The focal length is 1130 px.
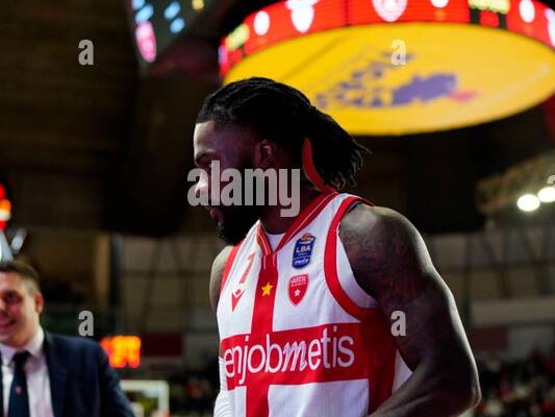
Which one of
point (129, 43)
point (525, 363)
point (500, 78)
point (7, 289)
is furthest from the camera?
point (525, 363)

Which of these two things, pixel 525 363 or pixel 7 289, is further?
pixel 525 363

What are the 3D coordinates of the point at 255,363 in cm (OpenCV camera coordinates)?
(-5, 33, 237)

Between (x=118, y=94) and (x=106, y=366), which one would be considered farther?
(x=118, y=94)

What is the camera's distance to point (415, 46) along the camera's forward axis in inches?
345

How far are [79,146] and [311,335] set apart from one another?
779 inches

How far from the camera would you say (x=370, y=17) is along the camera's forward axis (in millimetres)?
8266

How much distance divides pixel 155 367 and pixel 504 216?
9.11m

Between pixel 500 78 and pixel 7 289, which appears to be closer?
pixel 7 289

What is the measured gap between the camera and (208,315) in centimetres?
2698

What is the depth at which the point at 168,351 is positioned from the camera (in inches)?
1026

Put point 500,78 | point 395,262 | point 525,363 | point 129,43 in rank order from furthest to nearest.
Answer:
point 525,363
point 129,43
point 500,78
point 395,262

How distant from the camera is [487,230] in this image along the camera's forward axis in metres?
26.3

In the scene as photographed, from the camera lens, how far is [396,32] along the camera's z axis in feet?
27.8

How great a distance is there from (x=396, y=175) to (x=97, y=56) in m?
7.81

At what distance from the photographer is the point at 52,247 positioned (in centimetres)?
2637

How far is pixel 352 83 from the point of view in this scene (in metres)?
9.53

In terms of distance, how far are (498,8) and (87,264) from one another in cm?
1958

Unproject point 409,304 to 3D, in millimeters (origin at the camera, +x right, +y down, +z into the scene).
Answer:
(254, 185, 2174)

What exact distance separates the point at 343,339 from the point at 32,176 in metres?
20.7

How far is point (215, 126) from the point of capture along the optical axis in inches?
96.8

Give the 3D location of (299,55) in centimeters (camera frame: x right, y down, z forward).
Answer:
(17, -119, 888)

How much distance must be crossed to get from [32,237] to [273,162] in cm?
2375
